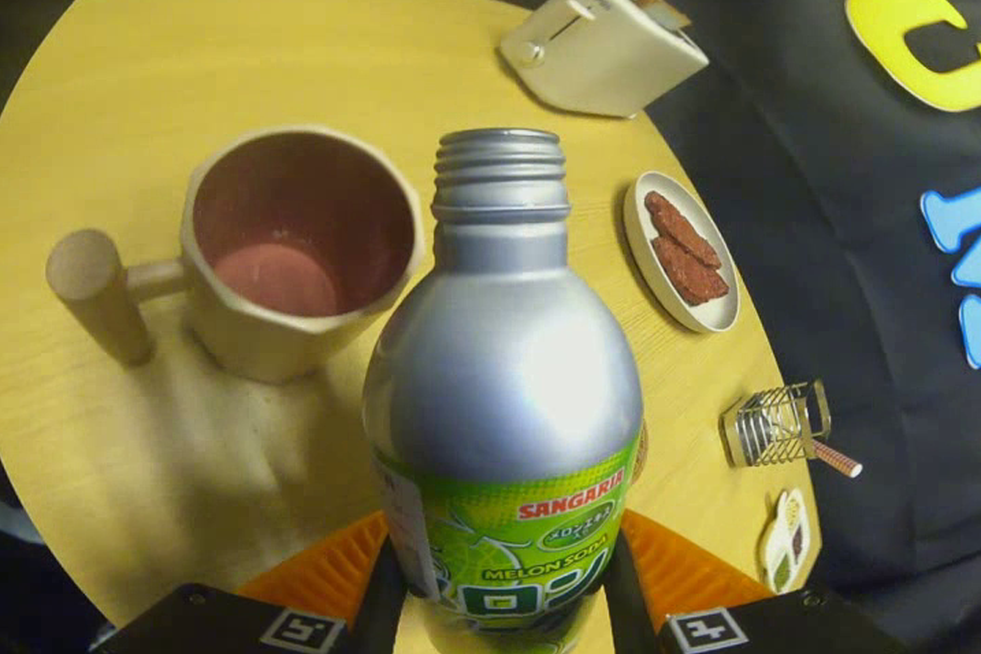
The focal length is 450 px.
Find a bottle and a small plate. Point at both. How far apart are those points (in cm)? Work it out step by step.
Bottle: at (504, 424), depth ≈ 7.6 cm
Small plate: at (710, 318), depth ≈ 44.4 cm
Difference across the image ≈ 21.7 cm
Depth difference = 44.4 - 7.6 = 36.8 cm
Straight-line distance = sqrt(difference across the image^2 + depth difference^2) = sqrt(21.7^2 + 36.8^2) = 42.7 cm
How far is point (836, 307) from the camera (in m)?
0.593
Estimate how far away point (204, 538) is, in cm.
15.8
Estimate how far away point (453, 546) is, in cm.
8.8
